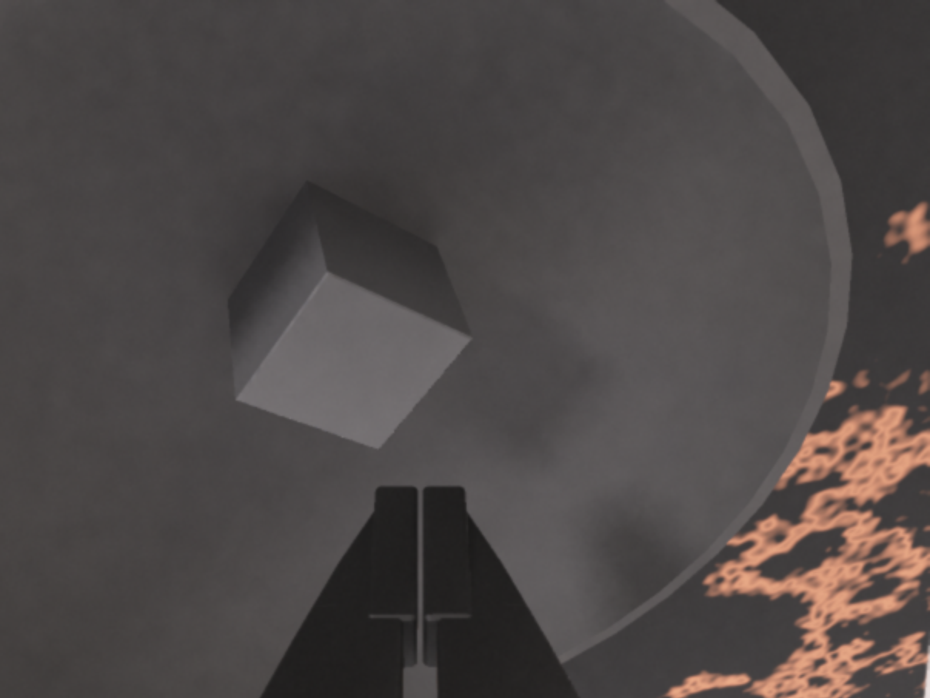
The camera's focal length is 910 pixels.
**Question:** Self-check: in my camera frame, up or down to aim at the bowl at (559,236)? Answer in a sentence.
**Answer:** Per the wrist feed, pointing the jaws at the bowl needs a move up.

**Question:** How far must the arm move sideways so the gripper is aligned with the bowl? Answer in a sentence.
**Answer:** Measured left/right from the fingertips, the bowl sits 24 mm right.

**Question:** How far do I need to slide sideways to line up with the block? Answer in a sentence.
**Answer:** The lateral shift required before the jaws line up with the block is 11 mm left.

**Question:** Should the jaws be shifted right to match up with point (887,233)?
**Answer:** Yes

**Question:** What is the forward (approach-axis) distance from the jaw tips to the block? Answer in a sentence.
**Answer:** The block lies ahead of the gripper tips, along the gripper axis, by 11 mm.

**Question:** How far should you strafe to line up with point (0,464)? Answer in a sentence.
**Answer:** To line the gripper up with point (0,464), it needs to move 70 mm left.

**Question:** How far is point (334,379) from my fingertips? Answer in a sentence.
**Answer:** Right now, point (334,379) is 23 mm from the gripper tips.

